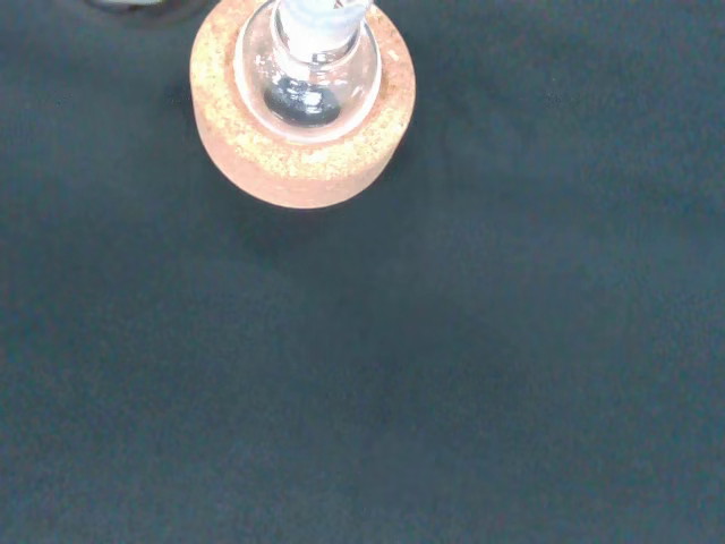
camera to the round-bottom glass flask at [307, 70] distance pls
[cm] 22.2
